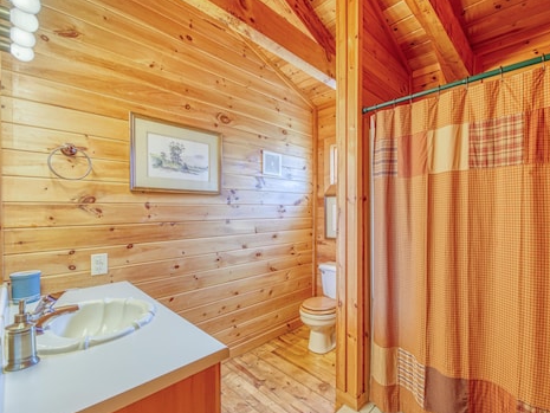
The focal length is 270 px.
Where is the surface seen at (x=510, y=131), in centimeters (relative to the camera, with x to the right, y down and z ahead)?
(97, -30, 101)

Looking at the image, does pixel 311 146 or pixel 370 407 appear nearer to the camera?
pixel 370 407

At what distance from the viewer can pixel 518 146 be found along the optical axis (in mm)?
988

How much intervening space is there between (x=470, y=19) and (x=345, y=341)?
2.18 meters

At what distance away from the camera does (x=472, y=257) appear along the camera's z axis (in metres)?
1.12

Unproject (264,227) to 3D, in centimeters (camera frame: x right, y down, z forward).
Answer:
(-7, 19, 246)

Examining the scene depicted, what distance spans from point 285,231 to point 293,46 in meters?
1.55

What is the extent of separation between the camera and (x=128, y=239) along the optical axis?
1763 millimetres

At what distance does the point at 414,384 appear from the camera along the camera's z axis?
128 centimetres

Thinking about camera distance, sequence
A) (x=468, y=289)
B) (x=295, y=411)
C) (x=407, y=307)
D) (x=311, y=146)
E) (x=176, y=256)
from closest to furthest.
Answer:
(x=468, y=289) < (x=407, y=307) < (x=295, y=411) < (x=176, y=256) < (x=311, y=146)

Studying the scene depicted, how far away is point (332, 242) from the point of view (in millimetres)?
2755

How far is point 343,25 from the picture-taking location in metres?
1.56

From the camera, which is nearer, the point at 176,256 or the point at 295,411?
the point at 295,411

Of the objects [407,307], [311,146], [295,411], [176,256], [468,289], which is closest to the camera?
[468,289]

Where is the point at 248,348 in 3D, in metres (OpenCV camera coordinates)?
(-0.20, 1.21, 2.32)

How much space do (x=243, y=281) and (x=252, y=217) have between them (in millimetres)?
542

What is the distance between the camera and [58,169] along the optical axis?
1554 mm

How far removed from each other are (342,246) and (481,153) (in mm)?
832

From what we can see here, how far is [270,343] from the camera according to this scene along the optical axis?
95.9 inches

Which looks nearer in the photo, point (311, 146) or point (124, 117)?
point (124, 117)

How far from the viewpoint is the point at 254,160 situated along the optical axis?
2.38 m

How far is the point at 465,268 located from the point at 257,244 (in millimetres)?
1621

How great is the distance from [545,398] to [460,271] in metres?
0.53
